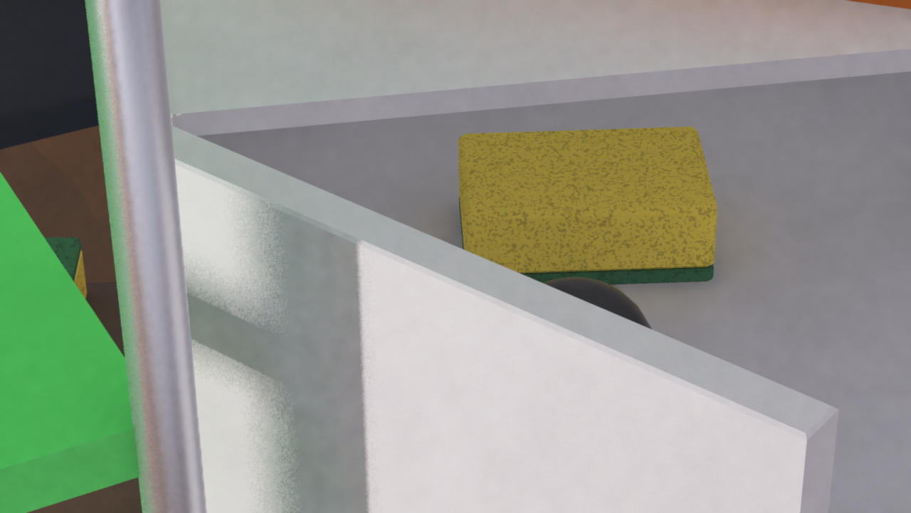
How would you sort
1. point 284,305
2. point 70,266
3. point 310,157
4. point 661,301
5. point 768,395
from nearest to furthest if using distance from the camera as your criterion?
point 768,395, point 284,305, point 661,301, point 310,157, point 70,266

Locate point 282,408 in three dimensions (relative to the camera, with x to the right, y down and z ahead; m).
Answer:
(-0.047, 0.041, 0.630)

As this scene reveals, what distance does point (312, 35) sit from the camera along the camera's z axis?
667 mm

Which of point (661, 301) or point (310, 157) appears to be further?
point (310, 157)

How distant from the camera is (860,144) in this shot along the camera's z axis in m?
0.967

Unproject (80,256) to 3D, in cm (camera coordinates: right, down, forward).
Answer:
(-19.4, 0.0, 119.8)

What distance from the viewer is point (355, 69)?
651mm

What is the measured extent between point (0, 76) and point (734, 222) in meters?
0.696

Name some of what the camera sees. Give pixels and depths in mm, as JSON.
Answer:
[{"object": "sponge", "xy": [590, 204], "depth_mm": 868}]

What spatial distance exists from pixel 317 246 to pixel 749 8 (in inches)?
6.54

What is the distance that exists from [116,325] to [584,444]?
0.667 m

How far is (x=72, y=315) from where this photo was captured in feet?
2.052

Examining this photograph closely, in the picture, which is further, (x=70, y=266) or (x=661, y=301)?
(x=70, y=266)

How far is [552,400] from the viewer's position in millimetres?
559

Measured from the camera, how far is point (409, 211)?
0.928m

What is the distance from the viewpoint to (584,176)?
2.902 feet

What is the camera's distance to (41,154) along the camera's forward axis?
1.335m

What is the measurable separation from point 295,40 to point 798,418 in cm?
21.6
